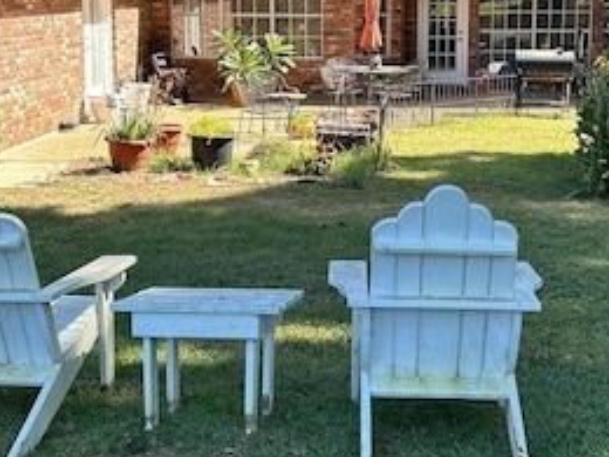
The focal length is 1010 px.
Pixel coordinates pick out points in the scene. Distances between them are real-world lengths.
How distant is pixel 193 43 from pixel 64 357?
13546mm

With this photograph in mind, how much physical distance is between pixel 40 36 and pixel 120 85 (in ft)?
7.67

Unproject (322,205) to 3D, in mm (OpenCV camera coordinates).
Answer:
(158, -214, 8814)

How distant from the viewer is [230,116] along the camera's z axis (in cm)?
1453

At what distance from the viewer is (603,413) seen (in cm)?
440

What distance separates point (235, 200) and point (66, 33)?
18.5 feet

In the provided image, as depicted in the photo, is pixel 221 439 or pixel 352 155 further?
pixel 352 155

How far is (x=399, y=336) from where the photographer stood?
401cm

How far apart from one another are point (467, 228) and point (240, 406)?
55.2 inches

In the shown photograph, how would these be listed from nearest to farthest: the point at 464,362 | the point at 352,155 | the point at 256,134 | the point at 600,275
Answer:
the point at 464,362 < the point at 600,275 < the point at 352,155 < the point at 256,134

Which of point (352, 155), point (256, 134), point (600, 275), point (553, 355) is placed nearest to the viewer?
point (553, 355)

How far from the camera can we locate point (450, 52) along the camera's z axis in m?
17.2

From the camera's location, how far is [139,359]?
17.2 feet

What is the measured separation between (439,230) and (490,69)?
1344cm

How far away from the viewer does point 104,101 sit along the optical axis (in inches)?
554

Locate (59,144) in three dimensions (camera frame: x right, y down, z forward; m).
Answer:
(-3.00, -1.06, 12.54)

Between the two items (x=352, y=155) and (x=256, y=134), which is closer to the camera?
(x=352, y=155)

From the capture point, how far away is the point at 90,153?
1174 cm

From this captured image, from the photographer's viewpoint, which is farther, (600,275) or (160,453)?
(600,275)

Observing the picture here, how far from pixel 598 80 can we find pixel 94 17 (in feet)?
26.8

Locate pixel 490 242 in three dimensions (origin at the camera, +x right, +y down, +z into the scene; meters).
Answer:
(0.71, 0.05, 3.83)

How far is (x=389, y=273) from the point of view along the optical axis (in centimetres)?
393

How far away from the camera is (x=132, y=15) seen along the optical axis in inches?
642
